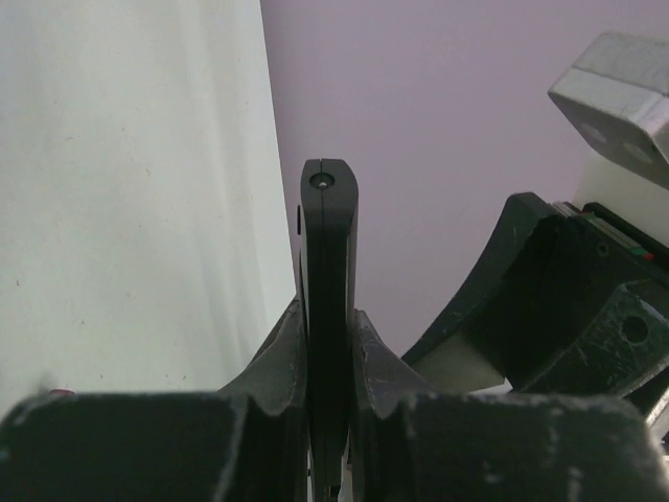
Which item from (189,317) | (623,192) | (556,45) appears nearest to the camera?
(623,192)

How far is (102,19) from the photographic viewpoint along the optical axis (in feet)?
0.825

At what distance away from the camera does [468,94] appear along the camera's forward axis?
2.239 feet

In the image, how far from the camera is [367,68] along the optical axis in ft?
2.257

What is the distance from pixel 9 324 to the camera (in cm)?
17.6

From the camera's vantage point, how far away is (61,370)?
0.660 feet

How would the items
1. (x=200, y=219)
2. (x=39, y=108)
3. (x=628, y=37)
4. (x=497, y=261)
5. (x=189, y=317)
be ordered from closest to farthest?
(x=628, y=37) < (x=497, y=261) < (x=39, y=108) < (x=189, y=317) < (x=200, y=219)

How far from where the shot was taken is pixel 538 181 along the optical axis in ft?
2.308

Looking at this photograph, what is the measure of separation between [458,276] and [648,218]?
24.70 inches

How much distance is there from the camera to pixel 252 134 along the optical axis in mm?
533

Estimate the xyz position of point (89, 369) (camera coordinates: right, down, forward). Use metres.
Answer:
(-0.135, 0.063, 0.220)

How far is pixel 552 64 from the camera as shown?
660mm

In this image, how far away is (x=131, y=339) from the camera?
25.7 cm

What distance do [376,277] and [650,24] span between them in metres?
0.595

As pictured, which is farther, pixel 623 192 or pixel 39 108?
pixel 39 108

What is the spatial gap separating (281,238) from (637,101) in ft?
1.822

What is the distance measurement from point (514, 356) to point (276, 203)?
1.572 feet

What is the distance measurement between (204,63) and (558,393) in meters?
0.406

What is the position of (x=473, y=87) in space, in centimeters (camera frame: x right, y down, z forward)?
(22.6, -27.9, 67.9)

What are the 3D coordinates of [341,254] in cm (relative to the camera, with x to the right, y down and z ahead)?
(0.1, 0.0, 9.4)

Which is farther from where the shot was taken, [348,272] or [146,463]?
[348,272]

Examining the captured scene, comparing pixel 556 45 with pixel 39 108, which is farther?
pixel 556 45

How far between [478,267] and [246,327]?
33.0 cm
